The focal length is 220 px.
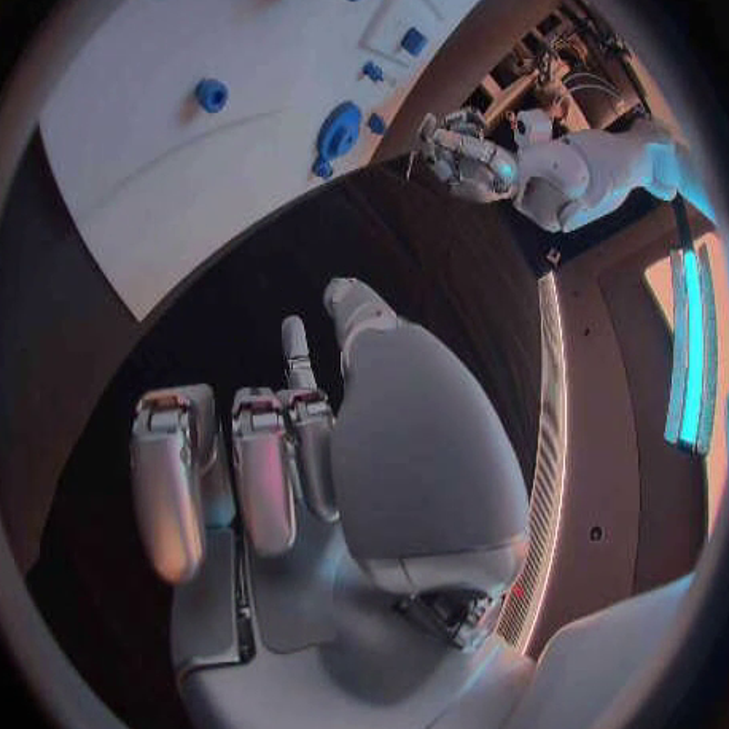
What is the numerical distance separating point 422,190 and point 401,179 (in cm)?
15.8

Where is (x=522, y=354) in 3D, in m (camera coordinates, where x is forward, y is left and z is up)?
(1.318, -1.148, 0.062)

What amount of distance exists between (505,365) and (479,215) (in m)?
1.036

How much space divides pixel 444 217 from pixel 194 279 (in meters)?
1.351

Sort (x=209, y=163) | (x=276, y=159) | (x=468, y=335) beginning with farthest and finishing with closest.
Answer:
(x=468, y=335) > (x=276, y=159) > (x=209, y=163)

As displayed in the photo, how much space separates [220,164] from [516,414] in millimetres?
1513

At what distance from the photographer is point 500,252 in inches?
59.50

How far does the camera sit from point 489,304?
1.182m

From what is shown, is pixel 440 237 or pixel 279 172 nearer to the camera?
pixel 279 172

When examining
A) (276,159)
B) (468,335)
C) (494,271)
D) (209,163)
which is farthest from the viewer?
(494,271)

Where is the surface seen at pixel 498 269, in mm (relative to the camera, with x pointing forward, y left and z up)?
(1391, -1021, 572)

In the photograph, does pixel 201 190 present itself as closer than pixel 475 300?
Yes

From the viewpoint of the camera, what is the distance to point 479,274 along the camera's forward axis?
1199mm

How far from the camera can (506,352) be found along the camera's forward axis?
46.76 inches

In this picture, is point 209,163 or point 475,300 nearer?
point 209,163

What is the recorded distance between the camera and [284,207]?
23.4 centimetres

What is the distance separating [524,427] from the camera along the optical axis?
1.163 metres

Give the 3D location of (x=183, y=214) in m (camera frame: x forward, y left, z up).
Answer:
(0.109, 0.132, 0.091)

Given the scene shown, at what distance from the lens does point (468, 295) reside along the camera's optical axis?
107.6 cm

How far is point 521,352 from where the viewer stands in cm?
130.6

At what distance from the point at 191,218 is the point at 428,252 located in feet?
3.374

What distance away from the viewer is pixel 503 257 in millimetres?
1527

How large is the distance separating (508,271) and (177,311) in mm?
2012
